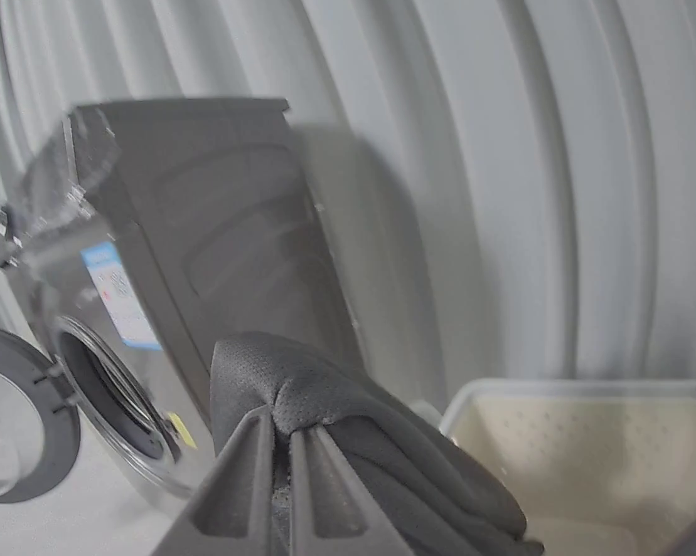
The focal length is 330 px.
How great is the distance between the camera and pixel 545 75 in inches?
19.14

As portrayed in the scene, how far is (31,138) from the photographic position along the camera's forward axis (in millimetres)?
893

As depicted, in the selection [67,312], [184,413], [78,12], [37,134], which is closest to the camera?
[184,413]

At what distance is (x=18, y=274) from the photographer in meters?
0.393

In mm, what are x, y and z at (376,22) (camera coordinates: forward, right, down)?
(510, 77, -471)

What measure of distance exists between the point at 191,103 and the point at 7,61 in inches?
62.68

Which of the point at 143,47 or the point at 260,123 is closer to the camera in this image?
the point at 260,123

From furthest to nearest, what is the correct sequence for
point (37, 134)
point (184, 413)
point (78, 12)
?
point (37, 134) → point (78, 12) → point (184, 413)

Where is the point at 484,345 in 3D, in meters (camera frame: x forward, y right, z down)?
(0.796, 0.336, 0.167)

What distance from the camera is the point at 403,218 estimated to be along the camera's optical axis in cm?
68.2

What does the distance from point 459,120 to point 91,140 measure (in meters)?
0.639

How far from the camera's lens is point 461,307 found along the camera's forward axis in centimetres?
73.6

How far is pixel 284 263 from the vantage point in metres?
0.474

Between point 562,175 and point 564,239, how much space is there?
0.125 metres

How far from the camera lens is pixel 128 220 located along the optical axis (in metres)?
0.246

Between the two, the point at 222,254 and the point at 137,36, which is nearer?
the point at 222,254

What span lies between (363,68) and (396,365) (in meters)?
0.706

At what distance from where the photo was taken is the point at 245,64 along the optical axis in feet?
2.082

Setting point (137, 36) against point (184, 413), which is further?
point (137, 36)

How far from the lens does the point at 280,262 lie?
0.465 meters

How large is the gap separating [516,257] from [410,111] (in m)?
0.367

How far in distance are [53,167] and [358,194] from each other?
592 millimetres

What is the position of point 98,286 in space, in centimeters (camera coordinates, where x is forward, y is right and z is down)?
(27.7, -25.7, 1.5)
